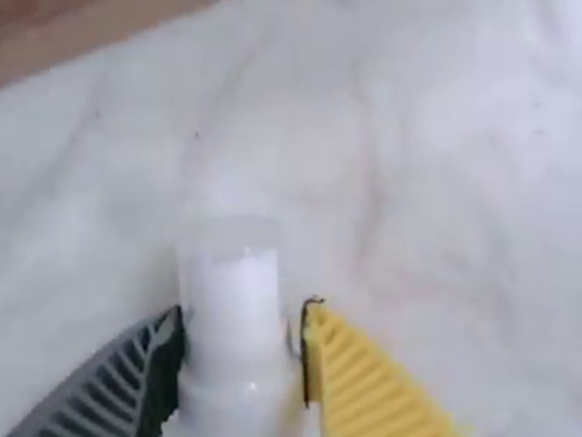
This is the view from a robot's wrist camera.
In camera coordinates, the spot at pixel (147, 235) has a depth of 0.138 meters.
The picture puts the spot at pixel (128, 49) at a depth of 0.135 meters.
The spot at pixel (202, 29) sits 0.137 meters from the camera.
